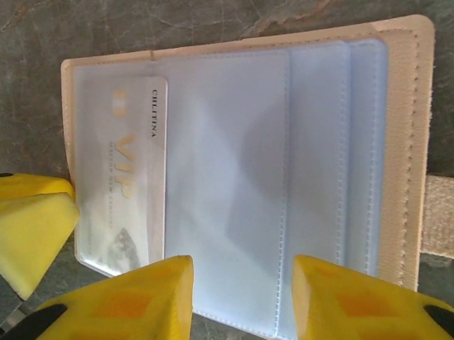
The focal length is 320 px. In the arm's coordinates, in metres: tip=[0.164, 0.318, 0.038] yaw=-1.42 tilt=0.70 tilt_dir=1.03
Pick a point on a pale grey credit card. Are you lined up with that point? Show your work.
Pale grey credit card: pixel (120, 110)
Spot straight below the gripper: (267, 256)
Offset right in the image: about -0.068 m
Offset up in the image: about 0.051 m
Image right, in the arm's axes = (cos(yaw), sin(yaw)) = (cos(-1.42), sin(-1.42)) = (0.150, -0.989)
Image up, in the arm's axes = (-sin(yaw), cos(yaw)) = (0.989, 0.150)
Move = offset right * image right + offset up * image up = -0.068 * (0.150, -0.989) + 0.051 * (0.989, 0.150) = (0.040, 0.075) m
Goal = tip + move = (0.164, 0.318) + (0.040, 0.075) = (0.204, 0.393) m
Length of the move = sqrt(0.040^2 + 0.075^2) = 0.085 m
Lined up (within 0.02 m)? 0.085 >= 0.02, so no
